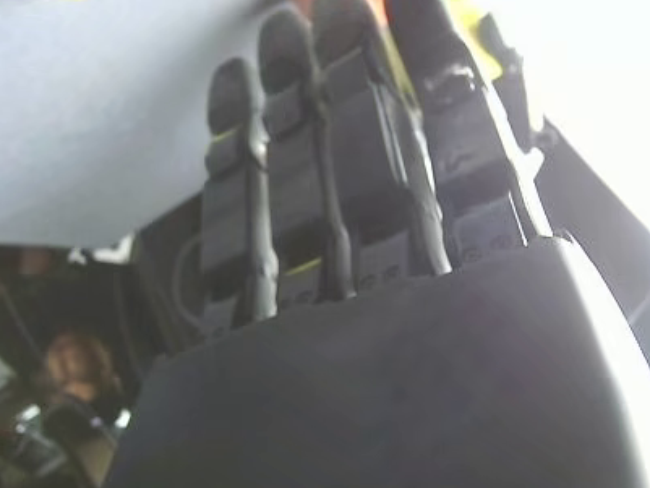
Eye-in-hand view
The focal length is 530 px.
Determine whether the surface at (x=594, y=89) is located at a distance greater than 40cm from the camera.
yes
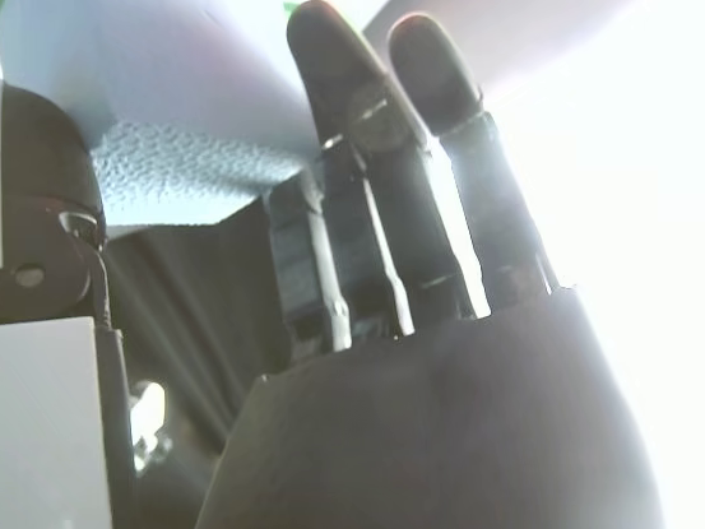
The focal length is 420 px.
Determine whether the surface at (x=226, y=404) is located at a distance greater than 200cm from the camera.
no
